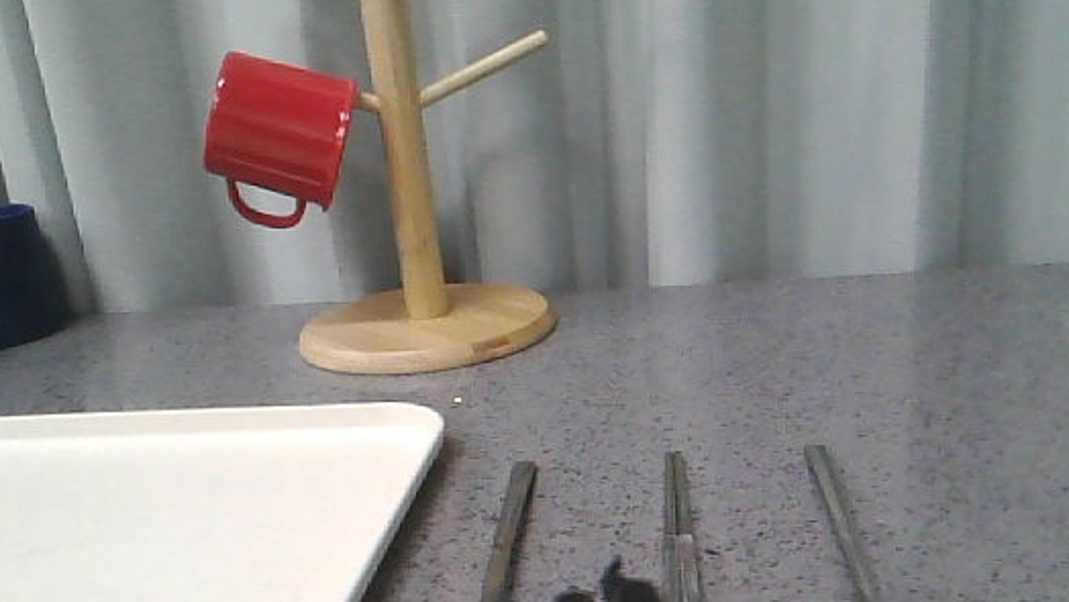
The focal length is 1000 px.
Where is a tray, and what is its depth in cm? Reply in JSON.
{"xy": [156, 574], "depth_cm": 35.1}
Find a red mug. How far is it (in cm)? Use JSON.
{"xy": [278, 119], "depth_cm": 50.9}
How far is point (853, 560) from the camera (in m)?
0.329
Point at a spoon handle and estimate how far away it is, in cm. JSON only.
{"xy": [819, 456], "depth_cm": 40.5}
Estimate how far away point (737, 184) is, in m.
0.654
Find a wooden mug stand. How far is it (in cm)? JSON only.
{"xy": [427, 327], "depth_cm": 57.5}
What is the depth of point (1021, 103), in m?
0.630
